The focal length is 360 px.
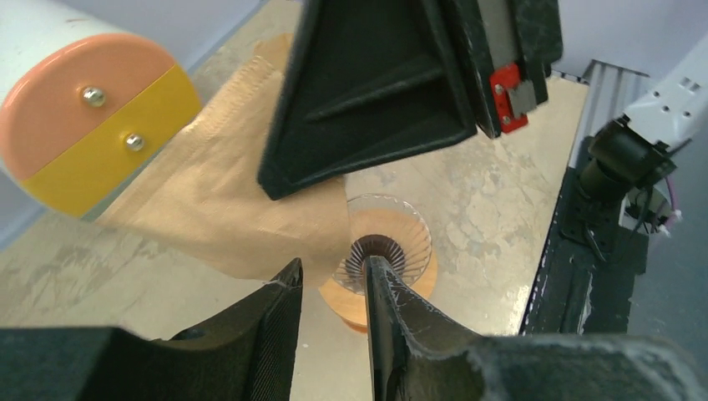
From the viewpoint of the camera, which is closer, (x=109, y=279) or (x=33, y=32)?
(x=33, y=32)

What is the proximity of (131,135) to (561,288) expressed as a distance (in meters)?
0.583

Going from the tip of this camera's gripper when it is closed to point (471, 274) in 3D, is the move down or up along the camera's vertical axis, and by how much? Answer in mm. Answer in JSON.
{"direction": "down", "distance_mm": 70}

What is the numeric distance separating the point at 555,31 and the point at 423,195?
46.7cm

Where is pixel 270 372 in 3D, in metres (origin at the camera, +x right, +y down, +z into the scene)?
(-0.020, 0.037, 0.080)

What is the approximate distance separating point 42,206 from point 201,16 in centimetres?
44.6

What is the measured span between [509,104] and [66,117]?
456mm

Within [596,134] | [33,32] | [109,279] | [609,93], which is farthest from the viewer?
[609,93]

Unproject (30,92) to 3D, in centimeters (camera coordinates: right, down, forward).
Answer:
(-31.9, -10.8, 34.5)

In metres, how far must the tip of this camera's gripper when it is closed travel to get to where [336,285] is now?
0.199

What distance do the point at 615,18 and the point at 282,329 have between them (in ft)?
2.509

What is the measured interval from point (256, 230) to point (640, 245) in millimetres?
549

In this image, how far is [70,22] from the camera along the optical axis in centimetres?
39.4

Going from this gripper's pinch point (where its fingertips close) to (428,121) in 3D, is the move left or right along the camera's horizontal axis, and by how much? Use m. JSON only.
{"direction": "right", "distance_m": 0.031}

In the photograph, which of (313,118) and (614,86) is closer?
(313,118)

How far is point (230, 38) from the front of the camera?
0.766 metres

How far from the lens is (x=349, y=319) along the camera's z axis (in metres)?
0.324

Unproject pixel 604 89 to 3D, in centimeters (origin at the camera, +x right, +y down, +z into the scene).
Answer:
(44.4, -20.7, 64.3)

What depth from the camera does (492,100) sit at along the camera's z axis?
3.83 inches

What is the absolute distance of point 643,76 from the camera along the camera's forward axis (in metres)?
0.650

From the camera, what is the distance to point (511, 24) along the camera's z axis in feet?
0.285

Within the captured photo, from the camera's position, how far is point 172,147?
0.132 m

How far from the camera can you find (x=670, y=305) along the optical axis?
447 millimetres

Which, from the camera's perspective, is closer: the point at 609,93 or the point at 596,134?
the point at 596,134

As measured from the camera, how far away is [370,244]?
35.9cm

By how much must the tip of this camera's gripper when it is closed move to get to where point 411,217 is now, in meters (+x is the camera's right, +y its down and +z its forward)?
(0.055, -0.013, 0.179)

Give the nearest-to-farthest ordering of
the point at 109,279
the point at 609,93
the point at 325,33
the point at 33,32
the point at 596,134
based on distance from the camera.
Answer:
the point at 325,33
the point at 33,32
the point at 596,134
the point at 109,279
the point at 609,93
